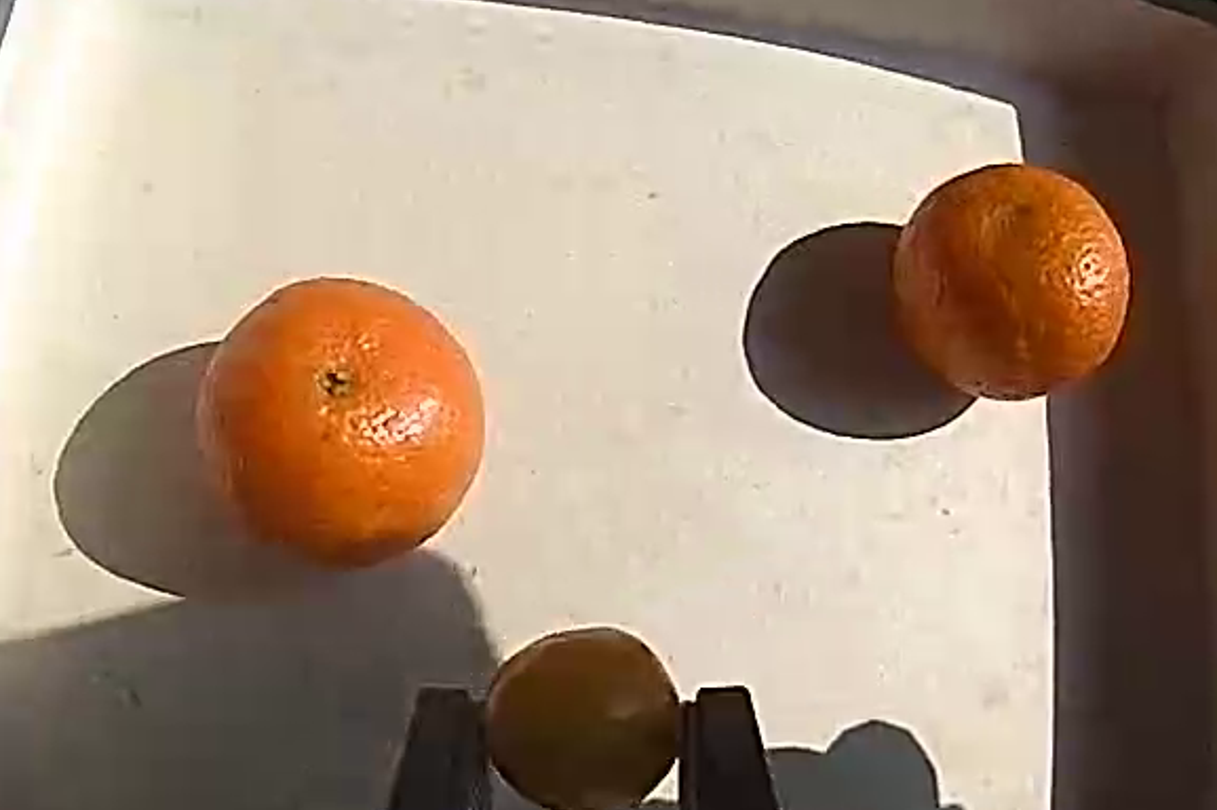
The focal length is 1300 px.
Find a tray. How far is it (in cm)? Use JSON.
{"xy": [1188, 431], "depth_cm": 21.8}
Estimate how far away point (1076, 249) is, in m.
0.19
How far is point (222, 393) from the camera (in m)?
0.17
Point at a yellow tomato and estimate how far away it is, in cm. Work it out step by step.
Position in the image: (581, 720)
Edge pixels: (486, 722), (680, 722)
Apparent size = 680 - 486 = 194 px
True size ≈ 1.9 cm
Distance from the camera = focal length × true size / apparent size = 1300 × 1.9 / 194 = 12.7 cm
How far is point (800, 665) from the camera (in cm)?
19.6
